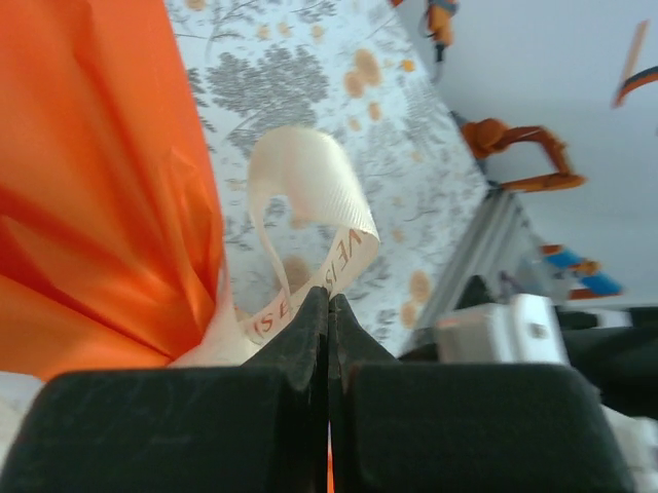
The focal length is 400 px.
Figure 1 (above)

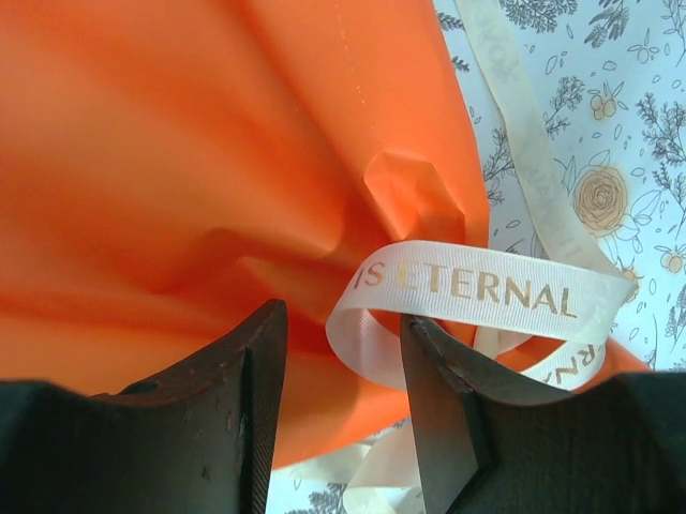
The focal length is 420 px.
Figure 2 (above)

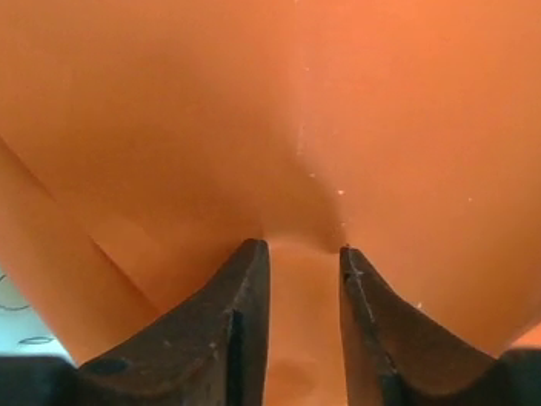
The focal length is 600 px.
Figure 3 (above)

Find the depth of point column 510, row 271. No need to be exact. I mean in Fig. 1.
Around 63 cm.
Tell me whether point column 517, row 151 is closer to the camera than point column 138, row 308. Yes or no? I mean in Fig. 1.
No.
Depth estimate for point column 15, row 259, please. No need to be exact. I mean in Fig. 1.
About 22 cm from the camera.
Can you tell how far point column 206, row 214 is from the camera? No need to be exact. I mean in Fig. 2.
The camera is 14 cm from point column 206, row 214.
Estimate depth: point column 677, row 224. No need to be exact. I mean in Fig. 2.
Approximately 26 cm.
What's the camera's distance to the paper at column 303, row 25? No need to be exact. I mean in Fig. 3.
About 13 cm from the camera.
